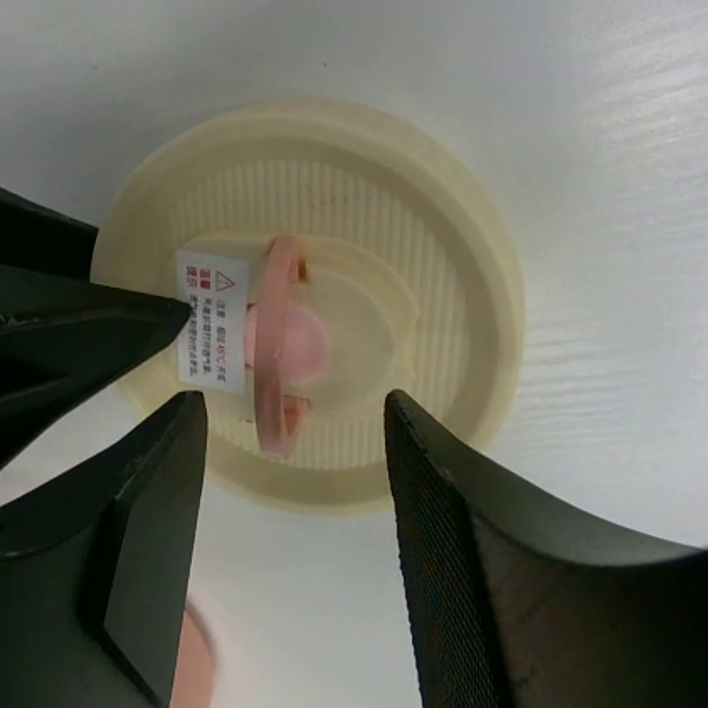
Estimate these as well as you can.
> Do the gripper's fingertips sit more than 0.08 metres away from the lid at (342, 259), measured in a straight line? Reply YES or NO.
NO
> To get the pink handle to the lid, which way does it have to go in the frame: down or up?
up
